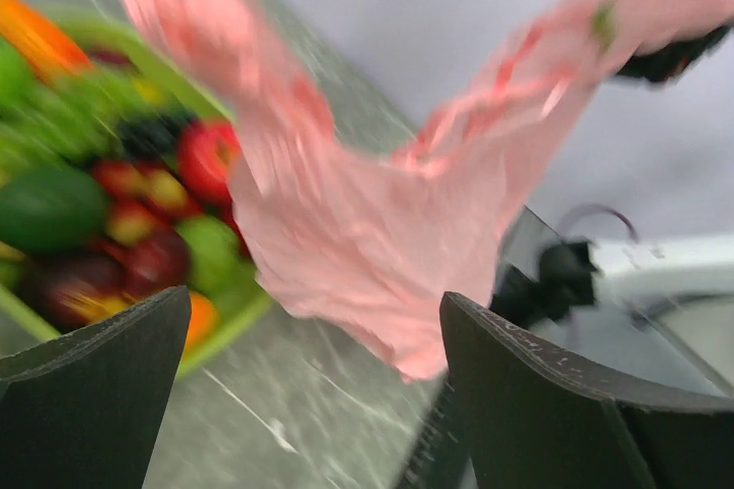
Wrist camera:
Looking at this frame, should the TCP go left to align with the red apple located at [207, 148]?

yes

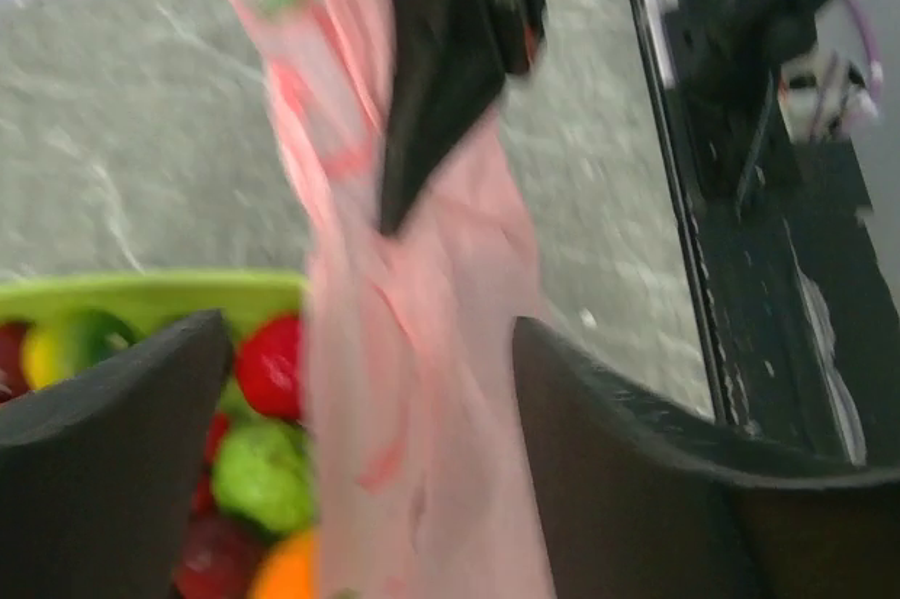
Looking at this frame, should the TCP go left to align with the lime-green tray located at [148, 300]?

yes

